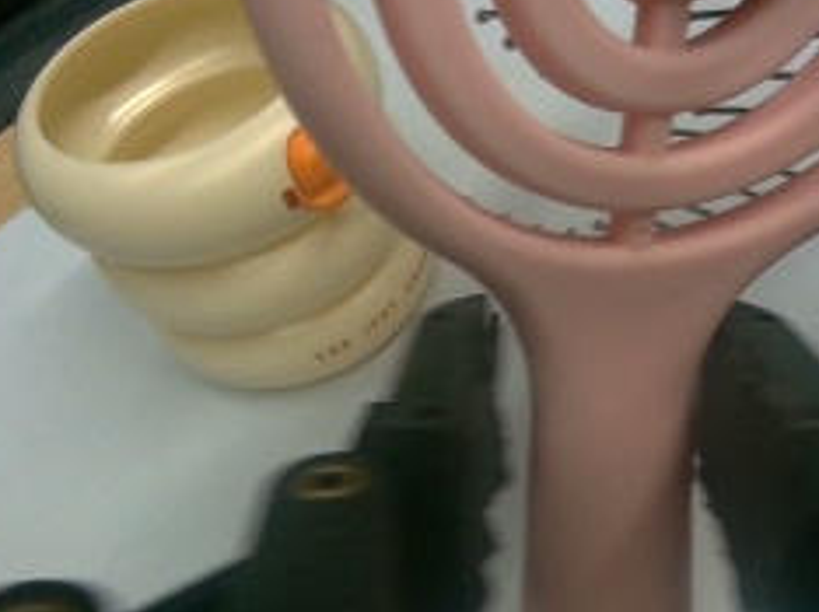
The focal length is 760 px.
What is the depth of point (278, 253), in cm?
20.9
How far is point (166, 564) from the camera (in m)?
0.231
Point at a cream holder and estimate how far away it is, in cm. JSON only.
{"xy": [176, 176], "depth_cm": 18.4}
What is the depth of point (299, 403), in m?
0.257
